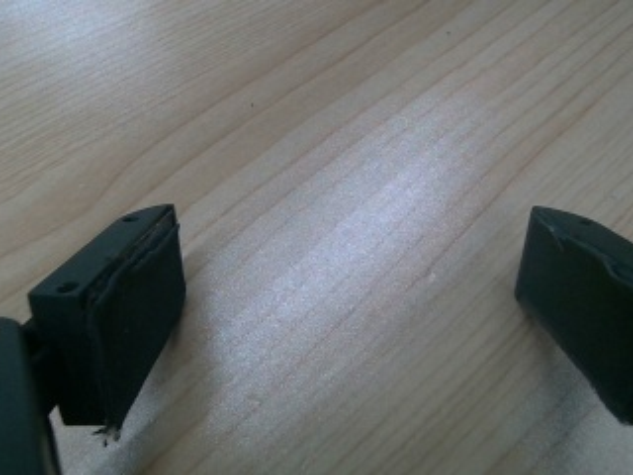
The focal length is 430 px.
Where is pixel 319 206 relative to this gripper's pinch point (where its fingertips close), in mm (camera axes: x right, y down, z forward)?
(-11, -10, 3)

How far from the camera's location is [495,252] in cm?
10.9

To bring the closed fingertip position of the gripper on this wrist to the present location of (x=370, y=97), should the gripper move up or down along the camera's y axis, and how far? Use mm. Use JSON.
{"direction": "up", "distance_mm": 44}

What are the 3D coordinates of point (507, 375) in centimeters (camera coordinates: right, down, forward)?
(4.3, 3.1, 9.6)

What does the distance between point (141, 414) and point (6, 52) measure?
12.2cm

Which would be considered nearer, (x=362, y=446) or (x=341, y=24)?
(x=362, y=446)

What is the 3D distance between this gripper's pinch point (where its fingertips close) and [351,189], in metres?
0.016

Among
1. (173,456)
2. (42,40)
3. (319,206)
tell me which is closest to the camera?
(173,456)

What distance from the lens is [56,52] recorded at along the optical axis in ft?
0.450

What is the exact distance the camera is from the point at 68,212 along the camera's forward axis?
113 mm

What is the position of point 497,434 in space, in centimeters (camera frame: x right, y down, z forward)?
(3.9, 4.3, 9.1)

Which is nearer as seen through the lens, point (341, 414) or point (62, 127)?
point (341, 414)

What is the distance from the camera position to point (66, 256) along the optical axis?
0.355 feet

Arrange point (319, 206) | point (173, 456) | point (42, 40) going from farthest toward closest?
1. point (42, 40)
2. point (319, 206)
3. point (173, 456)

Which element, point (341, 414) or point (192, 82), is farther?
point (192, 82)

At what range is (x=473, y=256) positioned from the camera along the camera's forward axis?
0.355 feet

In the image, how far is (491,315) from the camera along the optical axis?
102mm

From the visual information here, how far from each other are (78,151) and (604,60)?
0.539 feet

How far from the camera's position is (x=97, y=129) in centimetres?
12.4

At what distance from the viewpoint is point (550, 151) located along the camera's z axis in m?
0.122

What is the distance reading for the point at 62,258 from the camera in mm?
108

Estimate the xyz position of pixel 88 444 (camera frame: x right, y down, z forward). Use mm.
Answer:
(-46, 42, 87)

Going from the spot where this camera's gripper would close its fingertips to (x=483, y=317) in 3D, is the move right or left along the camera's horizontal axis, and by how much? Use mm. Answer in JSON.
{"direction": "right", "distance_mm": 28}

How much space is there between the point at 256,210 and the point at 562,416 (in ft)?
0.284

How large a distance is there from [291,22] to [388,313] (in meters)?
0.102

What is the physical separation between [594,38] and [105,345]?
167 mm
